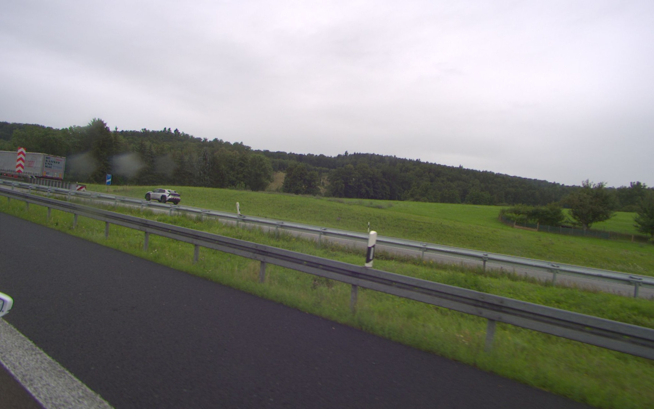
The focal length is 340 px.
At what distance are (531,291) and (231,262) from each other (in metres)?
7.05

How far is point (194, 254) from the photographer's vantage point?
782 centimetres

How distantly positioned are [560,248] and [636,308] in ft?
82.4

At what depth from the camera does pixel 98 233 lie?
10.3m

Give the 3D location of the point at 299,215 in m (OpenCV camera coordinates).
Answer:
(-3.22, 0.22, 37.88)

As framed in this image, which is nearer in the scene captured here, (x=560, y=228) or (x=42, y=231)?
(x=42, y=231)

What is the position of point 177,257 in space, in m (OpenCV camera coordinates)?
(-3.64, 1.02, 8.09)

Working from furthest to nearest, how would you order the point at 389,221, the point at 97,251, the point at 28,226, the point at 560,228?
1. the point at 560,228
2. the point at 389,221
3. the point at 28,226
4. the point at 97,251

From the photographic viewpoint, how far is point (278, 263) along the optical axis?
6089 mm

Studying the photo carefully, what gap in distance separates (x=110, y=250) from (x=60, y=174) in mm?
47973

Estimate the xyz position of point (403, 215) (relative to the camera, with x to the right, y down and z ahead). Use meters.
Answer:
(8.10, 0.18, 36.45)

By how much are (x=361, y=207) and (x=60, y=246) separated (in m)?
33.9

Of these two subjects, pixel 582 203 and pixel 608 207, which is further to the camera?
pixel 608 207

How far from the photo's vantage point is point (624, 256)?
2658 centimetres

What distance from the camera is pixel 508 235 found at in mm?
31081

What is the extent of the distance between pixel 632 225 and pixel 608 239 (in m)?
20.6

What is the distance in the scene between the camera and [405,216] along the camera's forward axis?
35942 mm

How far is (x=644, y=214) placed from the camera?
44.9 metres

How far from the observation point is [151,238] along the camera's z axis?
9.94 meters

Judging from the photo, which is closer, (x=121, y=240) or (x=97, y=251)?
(x=97, y=251)

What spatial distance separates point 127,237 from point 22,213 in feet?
17.2

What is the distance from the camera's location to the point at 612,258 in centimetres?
2576

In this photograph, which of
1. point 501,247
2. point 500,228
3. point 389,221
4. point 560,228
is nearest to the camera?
point 501,247
